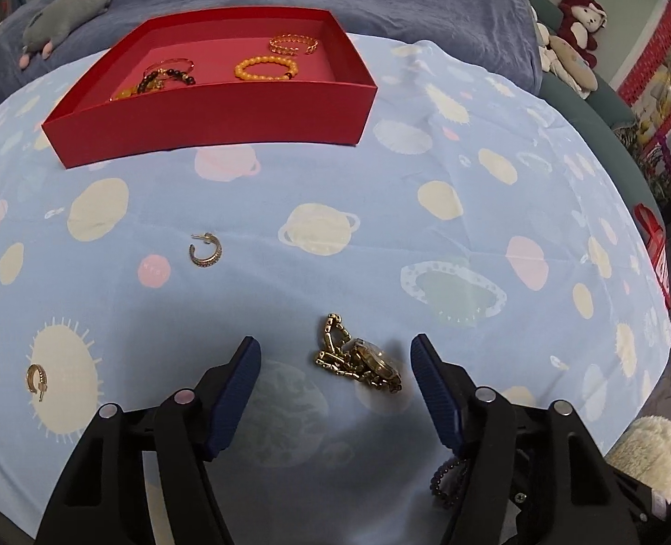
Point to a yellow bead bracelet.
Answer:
[264,68]

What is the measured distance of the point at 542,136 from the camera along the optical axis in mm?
302

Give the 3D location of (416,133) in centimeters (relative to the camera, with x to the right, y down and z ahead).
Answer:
(6.9, -11.7, 21.5)

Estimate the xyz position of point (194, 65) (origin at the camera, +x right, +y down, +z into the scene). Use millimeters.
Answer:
(-151, -221, 218)

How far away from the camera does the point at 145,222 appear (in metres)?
0.137

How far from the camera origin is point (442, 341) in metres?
0.141

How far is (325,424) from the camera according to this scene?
11.3 centimetres

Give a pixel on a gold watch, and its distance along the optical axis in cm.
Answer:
(359,357), 11.9 cm

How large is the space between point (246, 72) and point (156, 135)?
0.125m

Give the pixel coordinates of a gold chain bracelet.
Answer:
[293,44]

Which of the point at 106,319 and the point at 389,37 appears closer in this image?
the point at 106,319

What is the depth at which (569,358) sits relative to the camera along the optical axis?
15.1 cm

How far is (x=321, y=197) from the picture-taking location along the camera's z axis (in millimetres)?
165

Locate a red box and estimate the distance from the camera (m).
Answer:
(213, 116), 0.147 m

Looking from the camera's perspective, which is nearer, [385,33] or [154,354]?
[154,354]

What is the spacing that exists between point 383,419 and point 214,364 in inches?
3.18

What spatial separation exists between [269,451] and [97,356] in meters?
0.096

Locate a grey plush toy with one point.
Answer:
(65, 14)

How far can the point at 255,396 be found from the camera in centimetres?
11.3

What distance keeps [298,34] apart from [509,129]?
295 mm

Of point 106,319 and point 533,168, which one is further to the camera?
point 533,168

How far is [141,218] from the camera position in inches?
5.39
